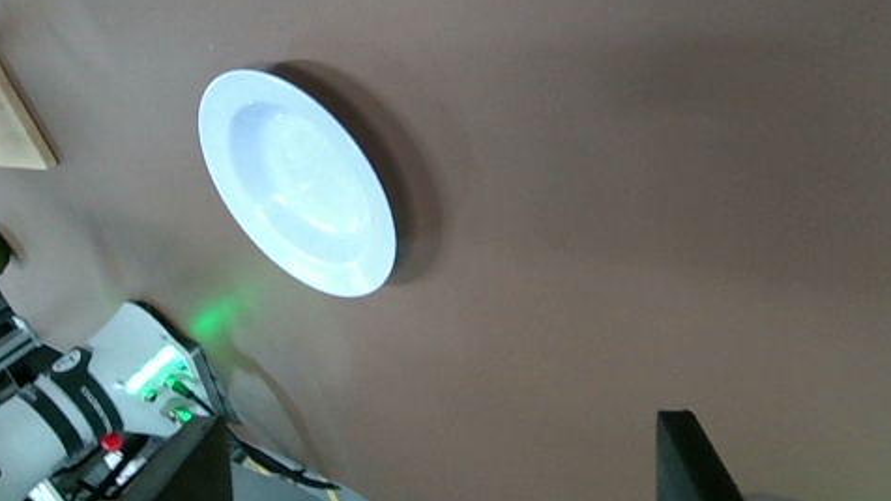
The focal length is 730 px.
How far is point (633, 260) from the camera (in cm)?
48.6
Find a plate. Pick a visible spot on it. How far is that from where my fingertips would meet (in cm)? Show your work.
Where the fingertips would meet: at (445, 423), depth ≈ 16.4 cm
Plate: at (298, 186), depth ≈ 64.1 cm
Forward = object depth - fingertip depth = 64.1 - 16.4 = 47.7 cm
Right of the fingertips ≈ -16.1 cm
Down from the fingertips ≈ -3.7 cm
Total distance = sqrt(forward^2 + right^2 + down^2) = sqrt(47.7^2 + (-16.1)^2 + (-3.7)^2) = 50.5 cm
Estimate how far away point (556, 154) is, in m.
0.477
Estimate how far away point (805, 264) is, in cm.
41.5
